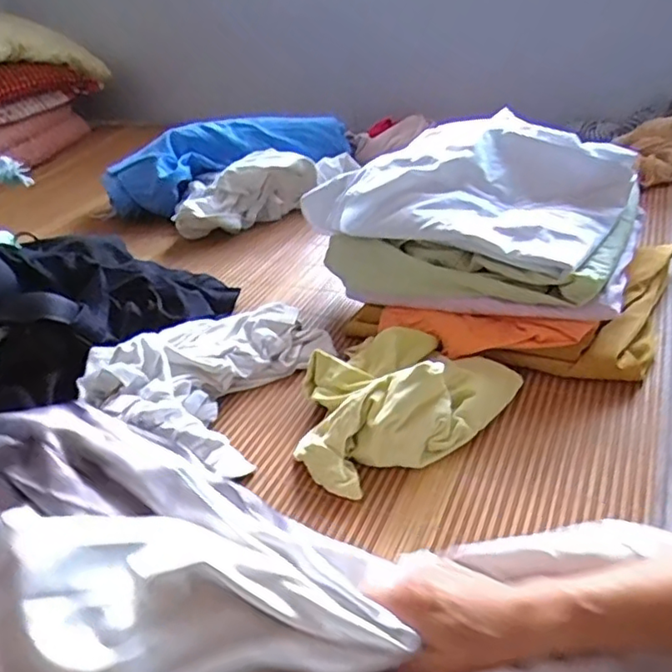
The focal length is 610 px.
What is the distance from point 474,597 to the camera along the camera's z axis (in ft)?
1.216

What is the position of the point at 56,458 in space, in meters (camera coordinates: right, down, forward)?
(-0.216, 0.095, 0.468)

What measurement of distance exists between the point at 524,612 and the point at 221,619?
7.14 inches

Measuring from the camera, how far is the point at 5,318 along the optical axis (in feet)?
2.250

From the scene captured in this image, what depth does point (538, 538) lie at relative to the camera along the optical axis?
41.5 centimetres

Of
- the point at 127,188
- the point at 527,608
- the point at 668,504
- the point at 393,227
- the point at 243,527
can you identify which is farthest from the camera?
the point at 127,188

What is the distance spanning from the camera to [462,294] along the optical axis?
25.73 inches

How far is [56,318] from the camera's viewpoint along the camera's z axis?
694 millimetres

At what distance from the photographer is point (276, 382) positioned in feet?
2.237

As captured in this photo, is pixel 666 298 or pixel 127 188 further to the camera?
pixel 127 188

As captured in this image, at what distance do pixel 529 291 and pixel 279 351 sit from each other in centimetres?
27.7

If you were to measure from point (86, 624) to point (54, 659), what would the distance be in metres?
0.025

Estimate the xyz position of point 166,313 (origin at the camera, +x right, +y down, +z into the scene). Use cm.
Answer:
(-22.1, -2.9, 79.0)

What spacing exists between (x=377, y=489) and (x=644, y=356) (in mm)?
305

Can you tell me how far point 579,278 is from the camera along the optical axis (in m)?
0.581

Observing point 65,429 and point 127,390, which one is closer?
point 65,429

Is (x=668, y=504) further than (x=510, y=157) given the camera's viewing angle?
No

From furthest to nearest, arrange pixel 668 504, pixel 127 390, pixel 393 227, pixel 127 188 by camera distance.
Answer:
pixel 127 188 → pixel 393 227 → pixel 127 390 → pixel 668 504

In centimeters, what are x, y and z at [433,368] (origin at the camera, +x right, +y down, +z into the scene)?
(8.9, 2.9, 55.0)

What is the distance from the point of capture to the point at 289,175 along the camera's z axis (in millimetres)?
1066

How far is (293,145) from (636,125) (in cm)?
62.5

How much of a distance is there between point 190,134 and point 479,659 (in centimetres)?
103.8

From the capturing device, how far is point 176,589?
376 millimetres
